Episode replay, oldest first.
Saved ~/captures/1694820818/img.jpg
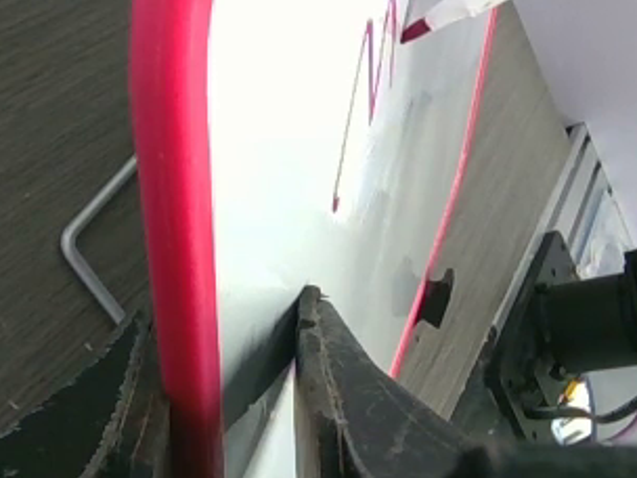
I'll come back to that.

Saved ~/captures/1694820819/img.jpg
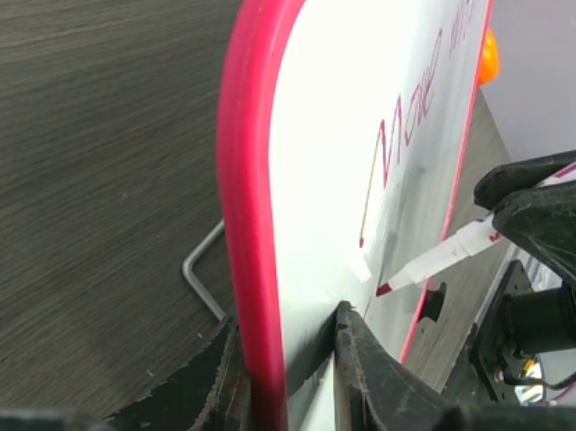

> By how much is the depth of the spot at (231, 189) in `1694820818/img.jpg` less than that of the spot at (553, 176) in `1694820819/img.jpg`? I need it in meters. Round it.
0.08 m.
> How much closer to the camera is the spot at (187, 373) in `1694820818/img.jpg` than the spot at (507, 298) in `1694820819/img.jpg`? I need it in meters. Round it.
0.46 m.
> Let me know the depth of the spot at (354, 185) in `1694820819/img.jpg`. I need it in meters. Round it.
0.13 m.
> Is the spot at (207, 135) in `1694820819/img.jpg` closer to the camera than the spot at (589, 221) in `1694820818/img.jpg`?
Yes.
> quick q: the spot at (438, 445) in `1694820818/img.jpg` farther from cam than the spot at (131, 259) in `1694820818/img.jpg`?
No.
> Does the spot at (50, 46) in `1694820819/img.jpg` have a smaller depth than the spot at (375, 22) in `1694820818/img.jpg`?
No.
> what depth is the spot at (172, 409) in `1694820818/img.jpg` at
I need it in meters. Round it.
0.10 m.
